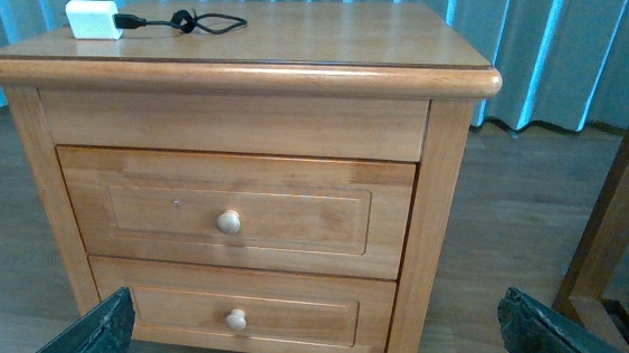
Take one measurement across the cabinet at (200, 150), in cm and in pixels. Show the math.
Real span ≈ 46.5 cm
Endpoints: (6, 95), (447, 220)
Apparent span = sqrt((447 - 6)^2 + (220 - 95)^2) = 458 px
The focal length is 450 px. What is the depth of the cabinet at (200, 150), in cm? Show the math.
Distance from the camera = focal length * real span / apparent span = 450 * 46.5 / 458 = 45.7 cm
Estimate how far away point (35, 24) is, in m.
1.550
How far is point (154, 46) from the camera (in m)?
0.447
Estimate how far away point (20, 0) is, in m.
1.515
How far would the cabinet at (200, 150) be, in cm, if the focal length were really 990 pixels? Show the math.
Distance from the camera = focal length * real span / apparent span = 990 * 46.5 / 458 = 100.5 cm
